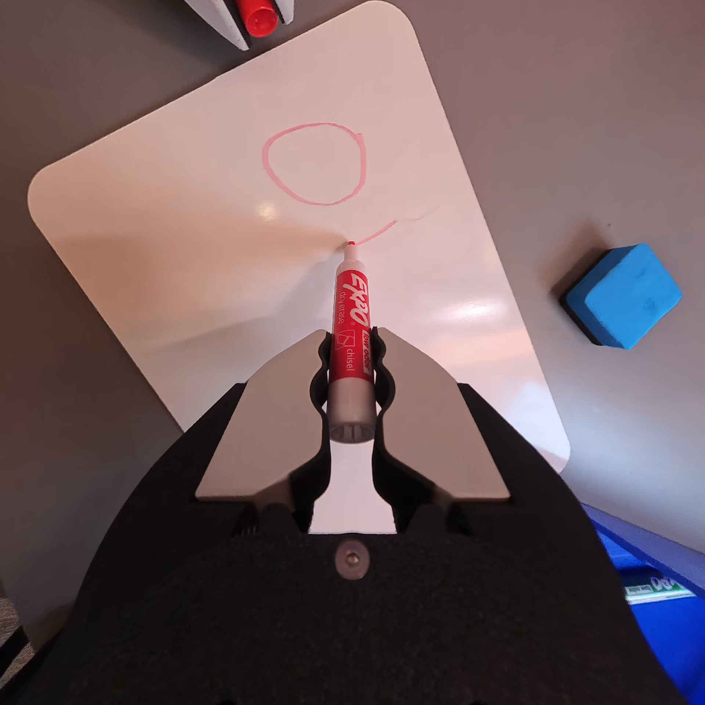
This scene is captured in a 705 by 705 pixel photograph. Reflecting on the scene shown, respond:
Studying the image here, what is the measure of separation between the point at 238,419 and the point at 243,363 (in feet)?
0.364

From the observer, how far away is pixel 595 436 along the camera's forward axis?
22.4cm

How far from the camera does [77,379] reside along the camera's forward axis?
0.178 m

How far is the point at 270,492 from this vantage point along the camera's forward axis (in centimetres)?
6.4

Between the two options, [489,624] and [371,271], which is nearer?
[489,624]

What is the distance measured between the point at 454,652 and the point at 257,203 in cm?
19.5

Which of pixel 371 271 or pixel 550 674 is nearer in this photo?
pixel 550 674

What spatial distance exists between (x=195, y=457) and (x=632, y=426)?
0.975ft

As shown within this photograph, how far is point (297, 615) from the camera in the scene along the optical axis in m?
0.043

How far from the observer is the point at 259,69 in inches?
6.27

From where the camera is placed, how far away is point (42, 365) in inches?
6.86

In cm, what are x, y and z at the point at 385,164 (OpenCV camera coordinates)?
(1.9, -11.1, 17.5)

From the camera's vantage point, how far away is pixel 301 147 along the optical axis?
0.552 feet

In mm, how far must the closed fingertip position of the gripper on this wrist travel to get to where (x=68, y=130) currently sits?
185

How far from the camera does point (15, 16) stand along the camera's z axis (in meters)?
0.145

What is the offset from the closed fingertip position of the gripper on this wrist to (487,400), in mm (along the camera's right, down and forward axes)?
(95, 42, 64)

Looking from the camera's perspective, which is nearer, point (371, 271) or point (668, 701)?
point (668, 701)

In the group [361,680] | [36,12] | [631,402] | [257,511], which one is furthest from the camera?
[631,402]

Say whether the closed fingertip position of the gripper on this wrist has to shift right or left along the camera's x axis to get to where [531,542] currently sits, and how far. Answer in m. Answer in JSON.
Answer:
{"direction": "right", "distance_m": 0.034}

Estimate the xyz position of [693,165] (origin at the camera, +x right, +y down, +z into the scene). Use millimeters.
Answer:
(224, -123, 195)

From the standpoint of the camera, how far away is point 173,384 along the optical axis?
7.24 inches

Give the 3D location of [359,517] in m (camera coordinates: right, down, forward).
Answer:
(0.005, 0.119, 0.214)

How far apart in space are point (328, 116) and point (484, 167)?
0.098 m

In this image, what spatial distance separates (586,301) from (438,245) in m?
0.097

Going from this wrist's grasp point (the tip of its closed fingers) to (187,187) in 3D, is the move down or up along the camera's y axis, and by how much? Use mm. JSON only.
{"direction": "up", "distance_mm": 84}

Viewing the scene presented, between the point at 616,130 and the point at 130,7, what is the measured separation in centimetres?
28.2

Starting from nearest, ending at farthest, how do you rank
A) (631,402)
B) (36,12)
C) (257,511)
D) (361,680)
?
(361,680), (257,511), (36,12), (631,402)
